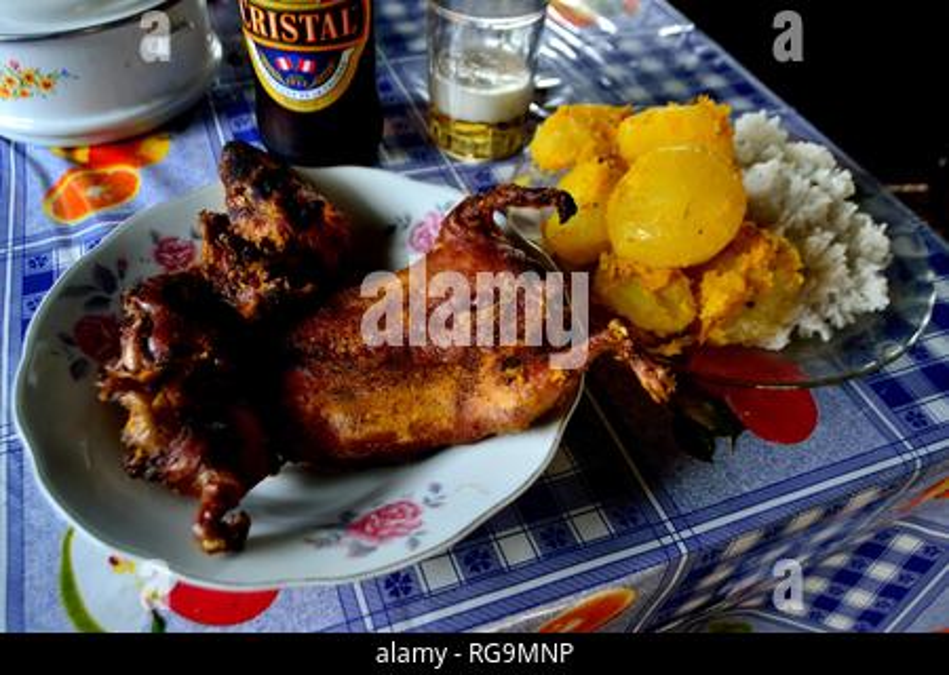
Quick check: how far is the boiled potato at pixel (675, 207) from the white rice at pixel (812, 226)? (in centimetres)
11cm
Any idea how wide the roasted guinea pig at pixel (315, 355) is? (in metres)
0.13m
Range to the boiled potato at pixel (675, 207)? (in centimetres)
56cm
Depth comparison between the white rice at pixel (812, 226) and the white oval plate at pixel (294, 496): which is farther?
The white rice
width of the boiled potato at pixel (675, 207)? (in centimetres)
6cm
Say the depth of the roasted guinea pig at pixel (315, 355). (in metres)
0.53m
